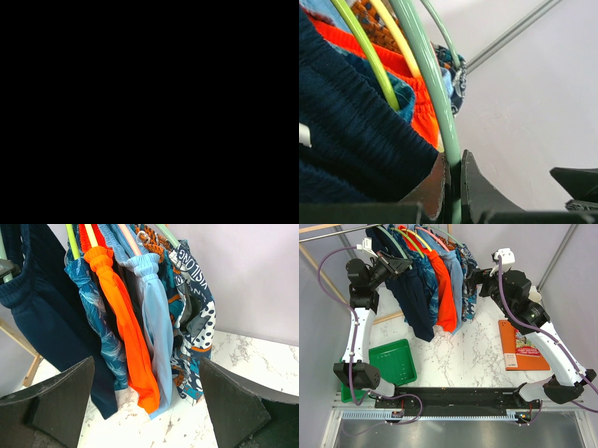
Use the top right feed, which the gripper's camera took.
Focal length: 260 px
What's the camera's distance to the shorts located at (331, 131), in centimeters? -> around 12.9 cm
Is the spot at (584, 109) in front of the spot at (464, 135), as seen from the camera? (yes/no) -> yes
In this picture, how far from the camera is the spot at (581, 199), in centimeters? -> around 38.9 cm
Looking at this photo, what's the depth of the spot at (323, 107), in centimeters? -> around 12.5 cm
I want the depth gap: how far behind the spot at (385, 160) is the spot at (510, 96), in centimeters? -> around 78.4 cm
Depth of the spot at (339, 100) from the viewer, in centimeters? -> around 12.7 cm
